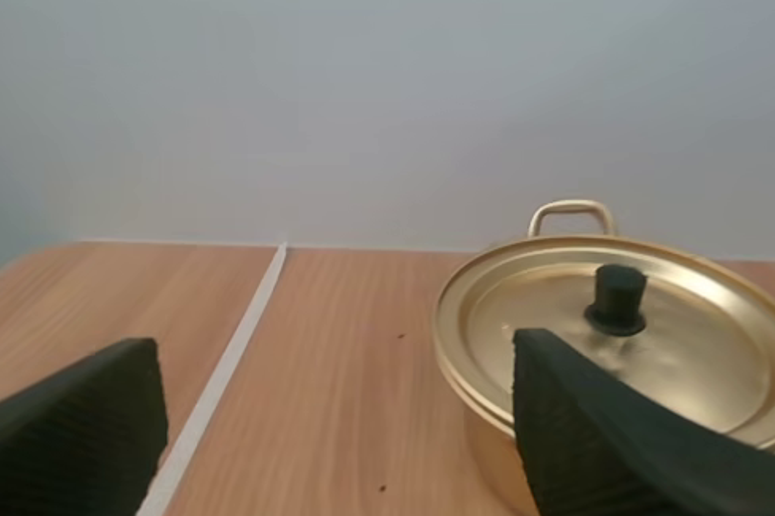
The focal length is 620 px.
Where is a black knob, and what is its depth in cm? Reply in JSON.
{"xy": [620, 300], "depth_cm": 27.3}
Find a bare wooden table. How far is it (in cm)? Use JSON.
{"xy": [321, 485], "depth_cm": 29.7}
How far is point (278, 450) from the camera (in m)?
0.317
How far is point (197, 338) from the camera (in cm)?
40.3
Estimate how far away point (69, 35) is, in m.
0.450
